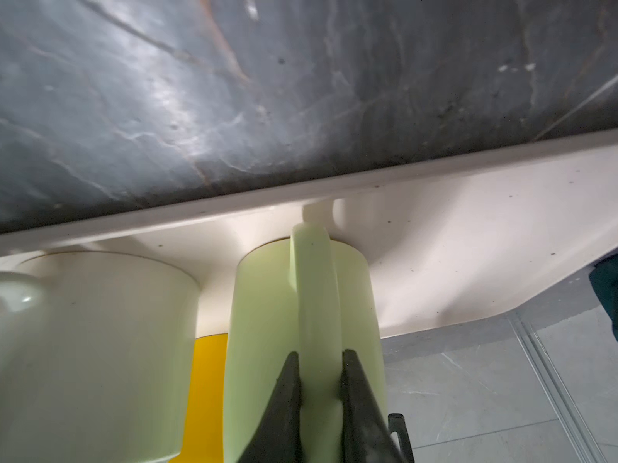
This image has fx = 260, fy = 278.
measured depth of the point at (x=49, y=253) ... 0.123 m
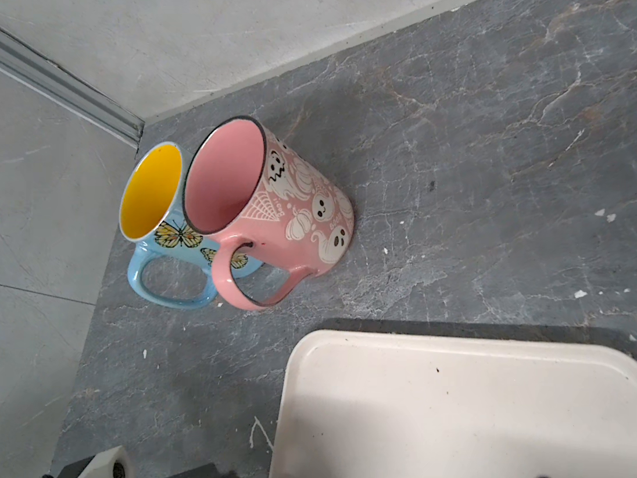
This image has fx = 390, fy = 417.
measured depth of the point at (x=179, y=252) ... 0.367 m
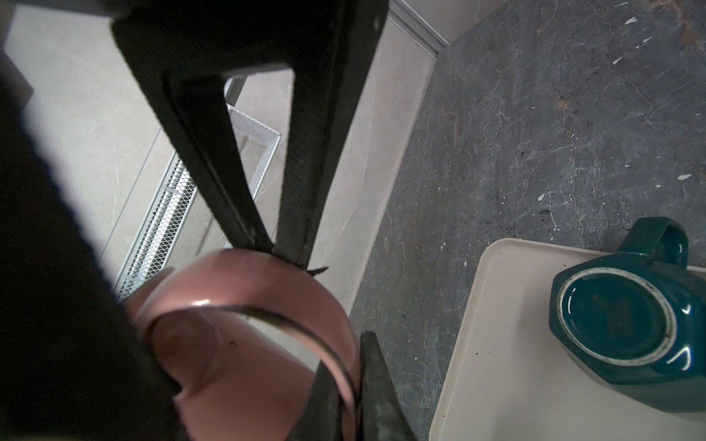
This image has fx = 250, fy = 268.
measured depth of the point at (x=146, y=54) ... 0.060 m
